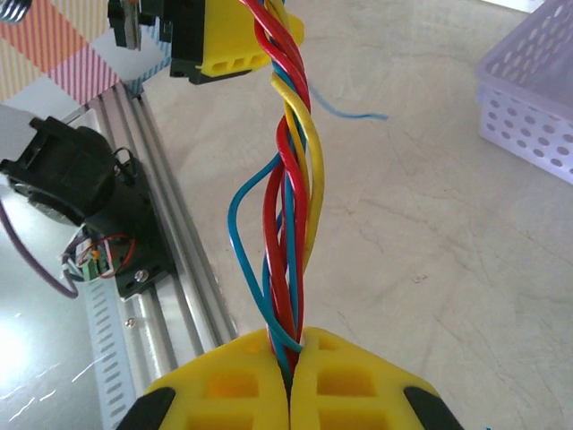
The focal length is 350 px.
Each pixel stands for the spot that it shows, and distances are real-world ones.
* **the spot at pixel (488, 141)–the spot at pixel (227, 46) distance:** 26.5 centimetres
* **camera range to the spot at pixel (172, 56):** 17.5 centimetres
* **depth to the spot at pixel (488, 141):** 32.9 centimetres
